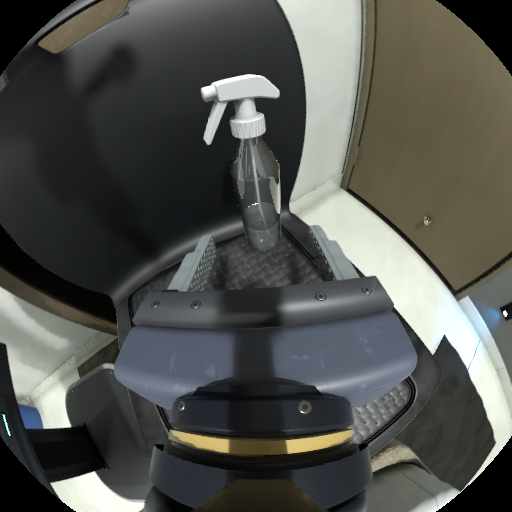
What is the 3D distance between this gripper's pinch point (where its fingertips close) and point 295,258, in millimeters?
113

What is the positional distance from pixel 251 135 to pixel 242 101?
3.1 cm

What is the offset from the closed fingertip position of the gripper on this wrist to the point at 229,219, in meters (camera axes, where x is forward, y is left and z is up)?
(0.130, 0.047, 0.044)

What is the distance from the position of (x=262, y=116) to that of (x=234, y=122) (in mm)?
24

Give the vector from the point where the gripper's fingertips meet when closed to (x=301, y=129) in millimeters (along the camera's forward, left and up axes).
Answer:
(36, -54, 148)

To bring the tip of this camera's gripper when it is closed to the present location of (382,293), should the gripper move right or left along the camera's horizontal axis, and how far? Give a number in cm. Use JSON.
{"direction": "right", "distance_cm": 4.8}

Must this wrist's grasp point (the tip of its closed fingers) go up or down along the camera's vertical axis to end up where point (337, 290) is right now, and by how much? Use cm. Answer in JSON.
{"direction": "down", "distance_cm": 2.8}

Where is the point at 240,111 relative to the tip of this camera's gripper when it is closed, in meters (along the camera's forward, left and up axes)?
(-0.045, 0.017, 0.100)

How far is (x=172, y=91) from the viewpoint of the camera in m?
0.132

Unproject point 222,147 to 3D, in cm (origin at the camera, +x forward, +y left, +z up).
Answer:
(20.3, 4.1, 13.4)

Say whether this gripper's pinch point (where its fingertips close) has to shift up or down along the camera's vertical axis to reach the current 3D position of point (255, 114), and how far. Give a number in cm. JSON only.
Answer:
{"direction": "up", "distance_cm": 10.0}

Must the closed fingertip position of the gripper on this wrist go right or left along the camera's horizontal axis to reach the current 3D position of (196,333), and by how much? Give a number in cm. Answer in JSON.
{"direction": "left", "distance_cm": 2.5}

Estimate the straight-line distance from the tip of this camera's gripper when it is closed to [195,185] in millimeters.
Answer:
135

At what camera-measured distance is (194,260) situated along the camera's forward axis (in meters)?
0.126

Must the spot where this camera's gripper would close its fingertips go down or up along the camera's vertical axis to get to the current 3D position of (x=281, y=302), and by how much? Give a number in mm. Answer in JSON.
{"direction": "down", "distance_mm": 32}

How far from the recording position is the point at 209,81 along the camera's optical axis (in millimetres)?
137

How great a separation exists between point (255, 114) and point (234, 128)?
2.1cm

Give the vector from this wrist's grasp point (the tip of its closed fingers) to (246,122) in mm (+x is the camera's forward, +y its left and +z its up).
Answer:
(-42, 12, 90)

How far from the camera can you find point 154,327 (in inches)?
2.52

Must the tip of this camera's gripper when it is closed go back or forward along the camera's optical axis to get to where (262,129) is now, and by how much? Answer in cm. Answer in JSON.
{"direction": "back", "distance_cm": 3.1}
